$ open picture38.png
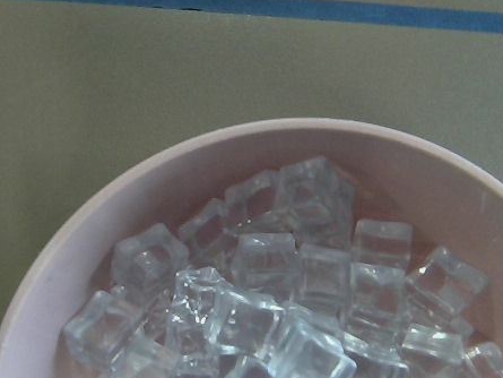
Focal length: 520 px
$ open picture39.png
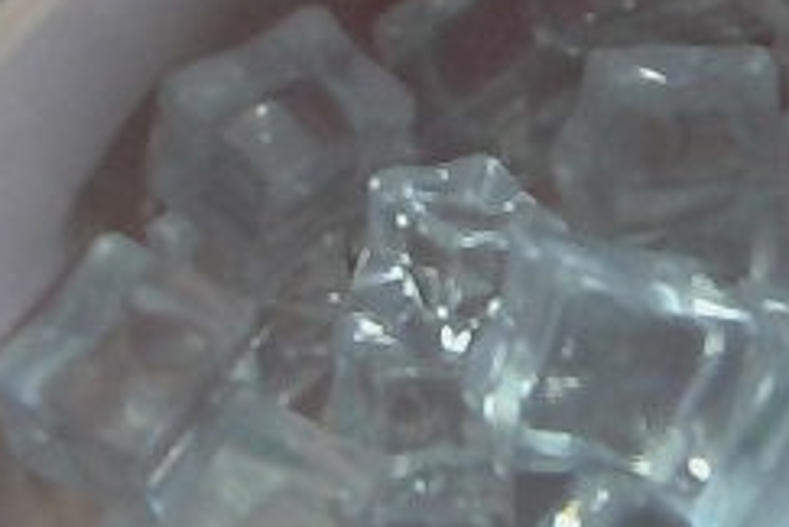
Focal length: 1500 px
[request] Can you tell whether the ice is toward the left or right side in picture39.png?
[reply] Right
